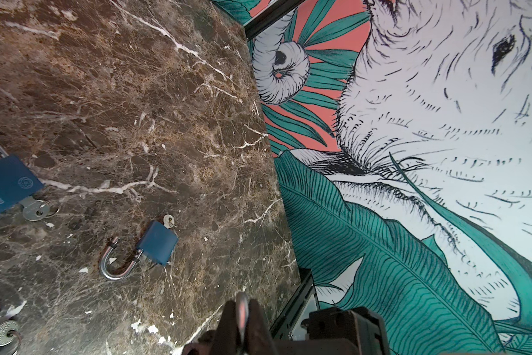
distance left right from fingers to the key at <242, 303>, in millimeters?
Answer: Maybe 2mm right.
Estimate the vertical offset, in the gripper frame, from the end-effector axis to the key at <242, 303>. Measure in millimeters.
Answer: Target offset 11mm up.
